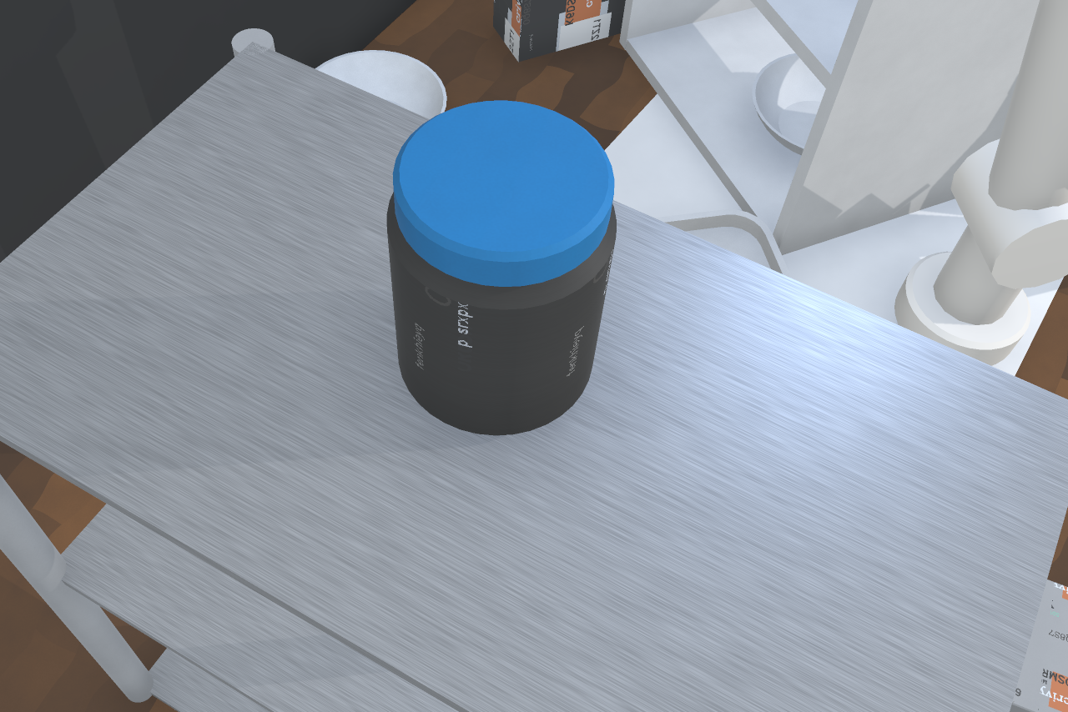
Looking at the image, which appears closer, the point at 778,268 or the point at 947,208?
the point at 778,268

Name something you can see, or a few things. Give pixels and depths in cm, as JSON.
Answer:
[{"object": "jar", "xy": [499, 263], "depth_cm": 29.2}]

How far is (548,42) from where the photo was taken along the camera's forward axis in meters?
1.03

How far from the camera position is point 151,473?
354 mm

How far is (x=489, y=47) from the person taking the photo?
1046 millimetres

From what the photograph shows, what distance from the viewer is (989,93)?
33.21 inches

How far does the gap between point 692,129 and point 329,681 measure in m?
0.65

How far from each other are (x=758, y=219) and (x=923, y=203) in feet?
0.52

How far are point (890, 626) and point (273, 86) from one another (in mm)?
334

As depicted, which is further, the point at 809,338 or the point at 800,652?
the point at 809,338

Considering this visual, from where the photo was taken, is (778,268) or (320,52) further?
(320,52)

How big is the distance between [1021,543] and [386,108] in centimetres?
30.5

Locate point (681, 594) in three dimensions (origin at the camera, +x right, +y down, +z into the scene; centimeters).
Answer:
(4.8, 7.7, 34.0)

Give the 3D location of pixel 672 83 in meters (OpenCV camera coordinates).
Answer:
(0.132, -0.261, 1.009)

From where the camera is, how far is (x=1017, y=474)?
14.68 inches

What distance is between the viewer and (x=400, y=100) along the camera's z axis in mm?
986

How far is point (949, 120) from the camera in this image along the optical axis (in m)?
0.85

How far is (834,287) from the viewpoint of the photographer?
2.928 ft
